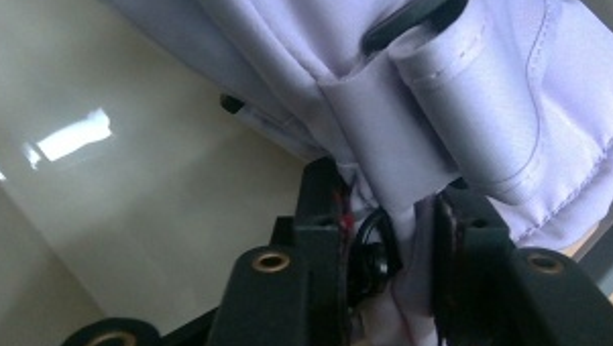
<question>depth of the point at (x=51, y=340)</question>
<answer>about 150 mm</answer>
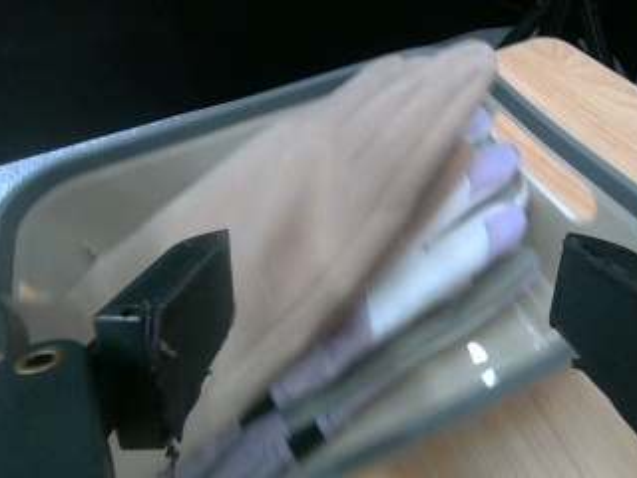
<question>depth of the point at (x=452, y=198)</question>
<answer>about 202 mm</answer>
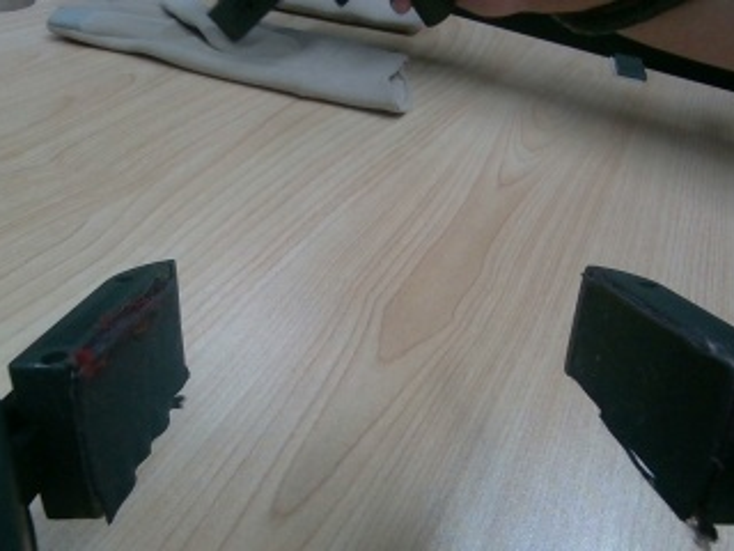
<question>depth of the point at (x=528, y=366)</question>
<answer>about 172 mm</answer>
